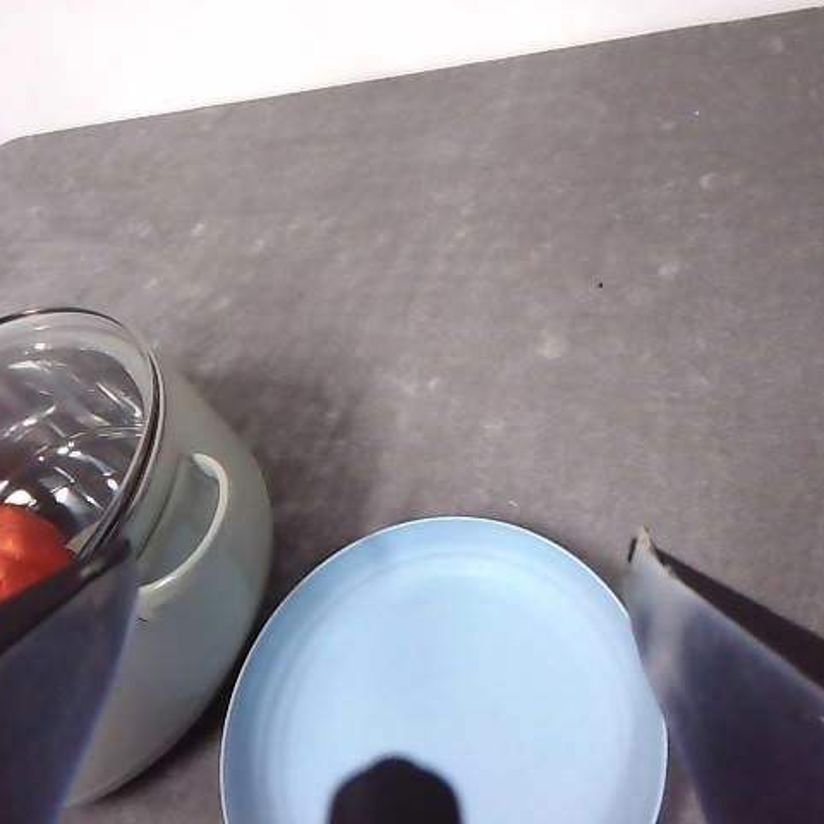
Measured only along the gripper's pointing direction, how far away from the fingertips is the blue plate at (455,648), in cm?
Something like 19.7 cm.
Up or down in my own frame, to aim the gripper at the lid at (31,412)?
For pointing at the lid at (31,412), the required vertical shift in the gripper's frame is down.
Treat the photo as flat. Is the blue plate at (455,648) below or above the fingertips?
The blue plate at (455,648) appears below the fingertips in the photo.
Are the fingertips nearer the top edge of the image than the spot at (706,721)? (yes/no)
Yes.
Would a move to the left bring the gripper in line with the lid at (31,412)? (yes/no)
Yes.
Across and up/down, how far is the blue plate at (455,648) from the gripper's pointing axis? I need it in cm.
You'd move 3.6 cm to the right and 17.4 cm down.
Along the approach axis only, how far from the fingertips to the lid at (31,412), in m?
It's 0.306 m.
